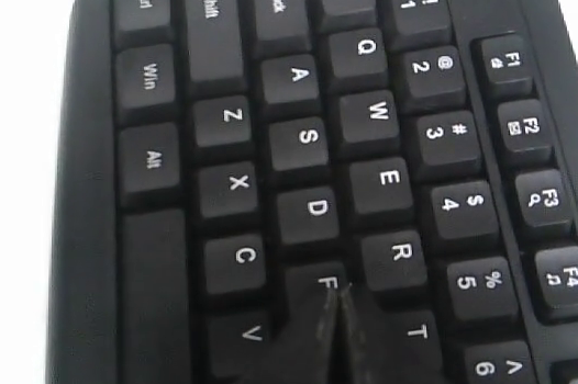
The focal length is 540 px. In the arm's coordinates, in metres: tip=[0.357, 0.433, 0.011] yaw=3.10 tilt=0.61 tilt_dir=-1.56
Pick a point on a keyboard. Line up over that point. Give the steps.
Keyboard: at (286, 127)
Where the gripper would land: (338, 352)
Offset right in the image ~ -0.014 m
Offset up in the image ~ 0.055 m
Image right, in the arm's axes = (cos(yaw), sin(yaw)) = (cos(3.10), sin(3.10)) = (-0.999, 0.042)
Image up, in the arm's axes = (-sin(yaw), cos(yaw)) = (-0.042, -0.999)
Move = offset right * image right + offset up * image up = -0.014 * (-0.999, 0.042) + 0.055 * (-0.042, -0.999) = (0.012, -0.056) m
Target = tip + move = (0.357, 0.433) + (0.012, -0.056) = (0.369, 0.377) m
Distance to move = sqrt(0.012**2 + (-0.056)**2) = 0.057 m
Already lined up (within 0.02 m)? 0.057 >= 0.02, so no
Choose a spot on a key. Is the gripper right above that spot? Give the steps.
Key: at (145, 76)
Where the gripper would land: (338, 352)
Offset right in the image ~ -0.053 m
Offset up in the image ~ 0.071 m
Image right, in the arm's axes = (cos(yaw), sin(yaw)) = (cos(3.10), sin(3.10)) = (-0.999, 0.042)
Image up, in the arm's axes = (-sin(yaw), cos(yaw)) = (-0.042, -0.999)
Move = offset right * image right + offset up * image up = -0.053 * (-0.999, 0.042) + 0.071 * (-0.042, -0.999) = (0.050, -0.073) m
Target = tip + move = (0.357, 0.433) + (0.050, -0.073) = (0.407, 0.360) m
Distance to move = sqrt(0.050**2 + (-0.073)**2) = 0.088 m
Lined up (within 0.02 m)? 0.088 >= 0.02, so no
